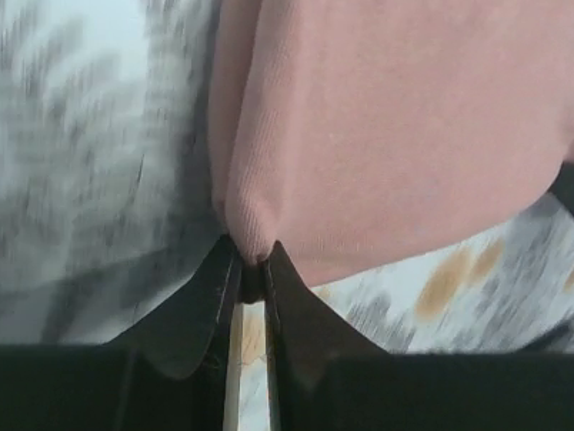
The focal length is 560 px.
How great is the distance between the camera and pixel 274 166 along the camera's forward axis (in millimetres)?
130

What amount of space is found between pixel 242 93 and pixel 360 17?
0.037 m

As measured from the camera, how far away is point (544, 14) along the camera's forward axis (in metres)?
0.198

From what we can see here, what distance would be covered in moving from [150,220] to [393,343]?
6.98 inches

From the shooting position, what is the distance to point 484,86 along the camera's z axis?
193mm

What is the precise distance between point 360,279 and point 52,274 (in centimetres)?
12.6

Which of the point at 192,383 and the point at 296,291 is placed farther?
the point at 296,291

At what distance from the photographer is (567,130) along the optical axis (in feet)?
0.869

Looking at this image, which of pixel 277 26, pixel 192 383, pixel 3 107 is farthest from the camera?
pixel 277 26

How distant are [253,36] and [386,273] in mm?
135

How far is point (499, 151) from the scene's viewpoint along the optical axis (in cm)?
22.8

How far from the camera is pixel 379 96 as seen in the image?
156 millimetres

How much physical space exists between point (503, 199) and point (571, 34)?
0.074 metres

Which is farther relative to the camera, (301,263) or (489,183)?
(489,183)

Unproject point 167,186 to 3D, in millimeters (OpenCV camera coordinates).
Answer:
(-27, -7, 126)

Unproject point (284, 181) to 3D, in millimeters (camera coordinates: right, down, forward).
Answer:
(-1, -8, 137)

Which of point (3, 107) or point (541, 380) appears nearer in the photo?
point (541, 380)

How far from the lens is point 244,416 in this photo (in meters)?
0.207

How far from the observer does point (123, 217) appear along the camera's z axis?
12.2cm

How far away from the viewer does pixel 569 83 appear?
240 millimetres

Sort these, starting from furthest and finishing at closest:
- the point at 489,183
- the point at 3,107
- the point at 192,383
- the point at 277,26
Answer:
1. the point at 489,183
2. the point at 277,26
3. the point at 3,107
4. the point at 192,383

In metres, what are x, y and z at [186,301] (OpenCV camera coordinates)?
(-0.017, 0.015, 0.097)
